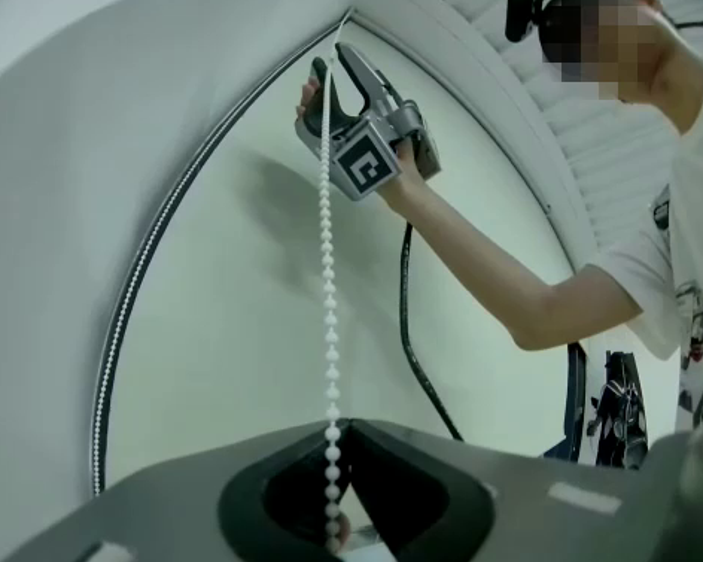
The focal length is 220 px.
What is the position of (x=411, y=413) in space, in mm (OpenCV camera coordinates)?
(86, 184, 275)

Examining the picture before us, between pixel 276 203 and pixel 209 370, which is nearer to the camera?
pixel 209 370

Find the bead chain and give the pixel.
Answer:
(328,275)

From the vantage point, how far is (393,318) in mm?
307

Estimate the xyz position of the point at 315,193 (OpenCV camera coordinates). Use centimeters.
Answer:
(-5.0, -12.2, 30.3)

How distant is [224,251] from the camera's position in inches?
8.76

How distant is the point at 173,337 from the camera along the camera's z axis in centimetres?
17.4

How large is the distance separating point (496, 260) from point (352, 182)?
0.18 metres

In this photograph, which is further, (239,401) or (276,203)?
(276,203)

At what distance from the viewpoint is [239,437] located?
17.3 cm

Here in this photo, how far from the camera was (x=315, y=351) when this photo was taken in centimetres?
23.9

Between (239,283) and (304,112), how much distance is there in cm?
19.8

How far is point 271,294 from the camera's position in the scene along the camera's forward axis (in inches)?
9.25

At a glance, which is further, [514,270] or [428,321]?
[428,321]

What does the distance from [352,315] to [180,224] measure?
220 millimetres

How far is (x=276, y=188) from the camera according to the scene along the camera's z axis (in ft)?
0.90

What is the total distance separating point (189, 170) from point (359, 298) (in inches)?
10.47

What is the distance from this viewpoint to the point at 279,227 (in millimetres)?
262
